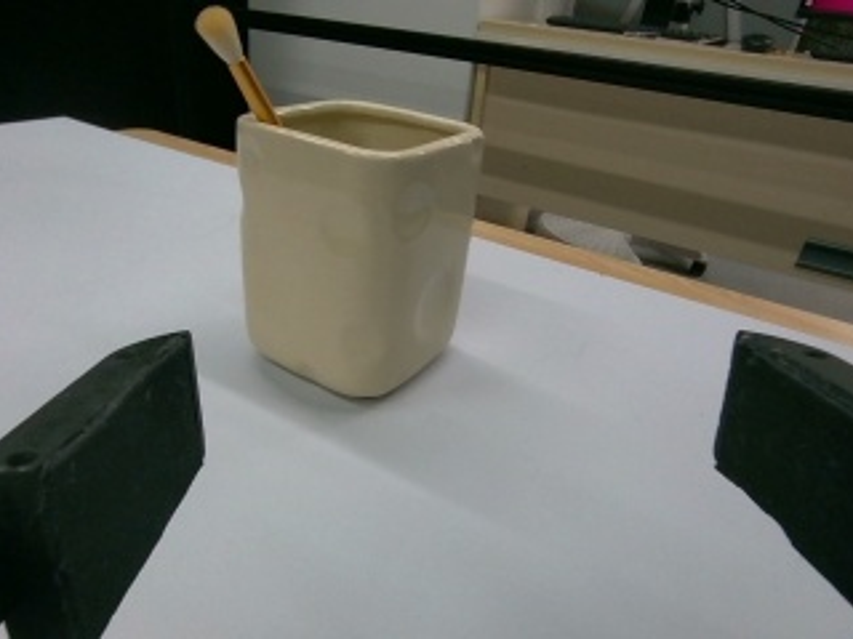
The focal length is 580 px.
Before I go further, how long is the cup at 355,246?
About 134 mm.
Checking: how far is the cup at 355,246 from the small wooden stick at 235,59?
About 76 mm.
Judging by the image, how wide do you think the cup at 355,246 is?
About 91 mm.
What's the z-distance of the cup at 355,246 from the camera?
About 205 mm.
